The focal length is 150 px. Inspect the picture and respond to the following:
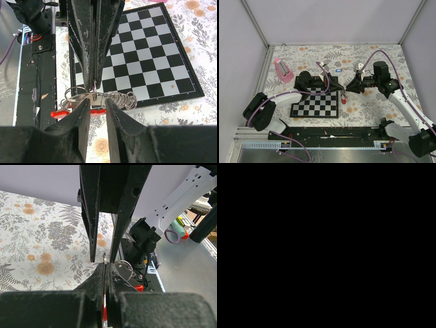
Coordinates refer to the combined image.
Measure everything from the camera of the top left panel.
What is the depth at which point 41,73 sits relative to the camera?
44.5 centimetres

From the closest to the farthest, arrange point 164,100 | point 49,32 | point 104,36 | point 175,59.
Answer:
point 104,36 → point 164,100 → point 175,59 → point 49,32

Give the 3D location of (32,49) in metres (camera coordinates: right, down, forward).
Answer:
(-0.258, -0.108, 0.481)

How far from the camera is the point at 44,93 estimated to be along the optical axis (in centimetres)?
41.8

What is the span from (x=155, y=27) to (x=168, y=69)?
143 millimetres

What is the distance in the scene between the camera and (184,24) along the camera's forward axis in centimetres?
46.0

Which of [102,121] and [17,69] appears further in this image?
[17,69]

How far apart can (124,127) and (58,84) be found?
1.255 ft

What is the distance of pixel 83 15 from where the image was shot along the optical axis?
0.127 m

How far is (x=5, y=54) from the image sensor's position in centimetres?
48.0

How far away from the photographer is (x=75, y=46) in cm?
17.2

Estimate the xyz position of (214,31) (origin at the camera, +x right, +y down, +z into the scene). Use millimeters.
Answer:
(301, -143, 438)

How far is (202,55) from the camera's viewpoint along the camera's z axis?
1.350 ft

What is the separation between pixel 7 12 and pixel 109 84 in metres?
0.558

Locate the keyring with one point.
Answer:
(76, 95)

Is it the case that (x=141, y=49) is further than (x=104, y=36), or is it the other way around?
(x=141, y=49)

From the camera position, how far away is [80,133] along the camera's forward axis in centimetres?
7.8

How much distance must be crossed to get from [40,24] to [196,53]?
1.575ft
